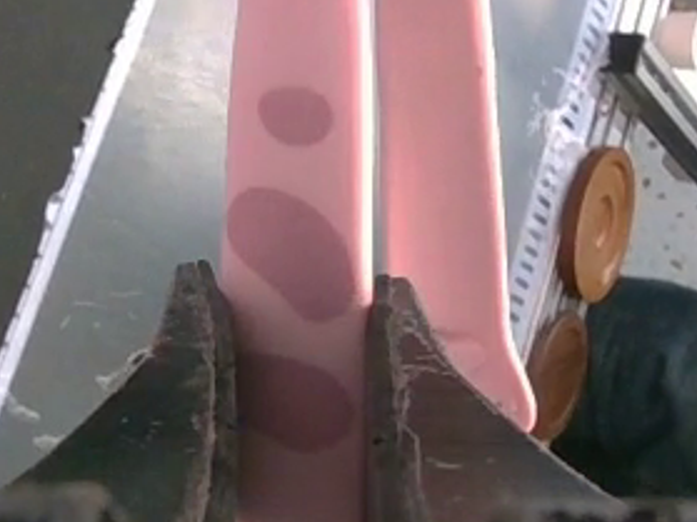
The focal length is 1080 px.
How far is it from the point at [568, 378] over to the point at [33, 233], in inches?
Somewhere around 17.7 in.
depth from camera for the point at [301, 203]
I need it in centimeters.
I'd say 12.4 cm.
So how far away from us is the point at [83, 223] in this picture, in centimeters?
I'd estimate 40.3 cm.
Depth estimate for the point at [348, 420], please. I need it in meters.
Roughly 0.126 m.
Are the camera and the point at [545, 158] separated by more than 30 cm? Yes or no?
Yes.
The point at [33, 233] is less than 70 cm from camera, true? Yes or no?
Yes.
